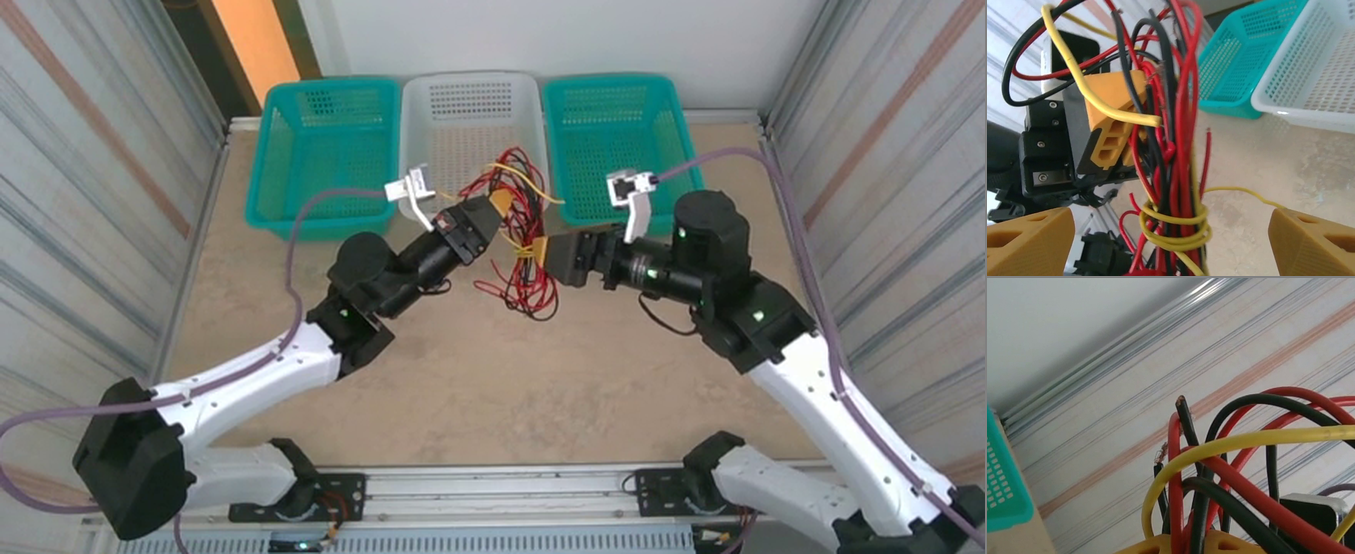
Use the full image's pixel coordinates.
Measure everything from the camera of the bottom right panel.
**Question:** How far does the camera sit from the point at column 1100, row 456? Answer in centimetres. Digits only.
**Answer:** 76.4

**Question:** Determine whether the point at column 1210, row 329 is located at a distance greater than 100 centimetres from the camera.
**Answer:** No.

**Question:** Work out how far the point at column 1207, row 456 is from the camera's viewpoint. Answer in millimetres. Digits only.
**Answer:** 78

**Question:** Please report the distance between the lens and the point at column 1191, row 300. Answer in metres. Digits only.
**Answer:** 0.817

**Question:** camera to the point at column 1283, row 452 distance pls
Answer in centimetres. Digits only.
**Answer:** 67.6

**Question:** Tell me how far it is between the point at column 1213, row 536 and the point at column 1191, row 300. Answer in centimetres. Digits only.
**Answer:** 80.3

